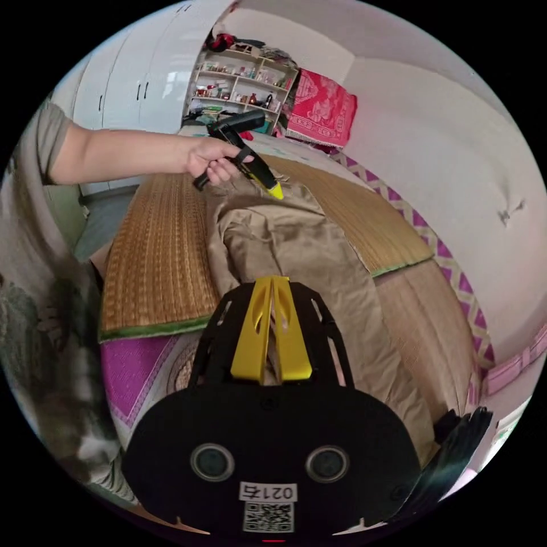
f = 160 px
Estimate the distance between the camera and the pants at (307, 262). I need it in meters. -> 0.49 metres
I want to know how far point (401, 233) is from the pants at (307, 262). I need it in meters. -> 1.38 metres
Work out how far point (356, 368) is from the camera's viewpoint. I need it in meters. -> 0.38 metres
Depth of point (355, 163) from the viewer? I need it in meters. -> 2.20 metres
Camera-to-point (261, 133) range? I need it in meters. -> 2.07 metres
how much deeper in the frame is point (305, 149) than point (328, 171)
I need it in meters. -> 0.56 metres
